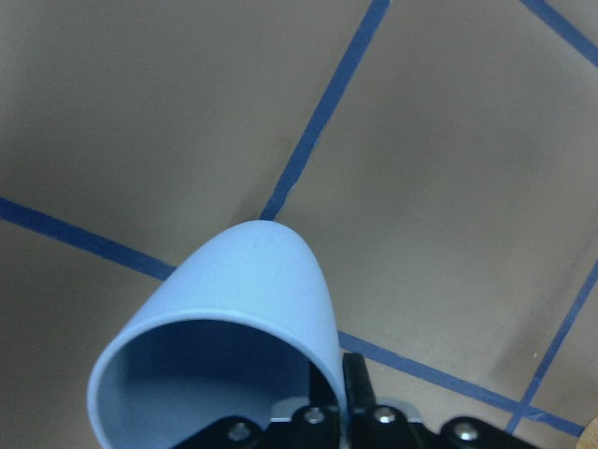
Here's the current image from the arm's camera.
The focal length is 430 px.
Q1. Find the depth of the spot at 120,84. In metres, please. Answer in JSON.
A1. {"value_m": 0.210}

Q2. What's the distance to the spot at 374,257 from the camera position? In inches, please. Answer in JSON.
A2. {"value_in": 10.5}

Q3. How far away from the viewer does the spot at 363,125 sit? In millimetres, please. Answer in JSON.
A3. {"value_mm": 248}

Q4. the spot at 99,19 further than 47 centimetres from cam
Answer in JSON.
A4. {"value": false}

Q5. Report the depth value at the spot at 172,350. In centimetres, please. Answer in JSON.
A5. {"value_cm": 18.3}

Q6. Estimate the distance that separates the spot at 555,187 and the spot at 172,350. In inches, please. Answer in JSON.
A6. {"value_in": 10.4}

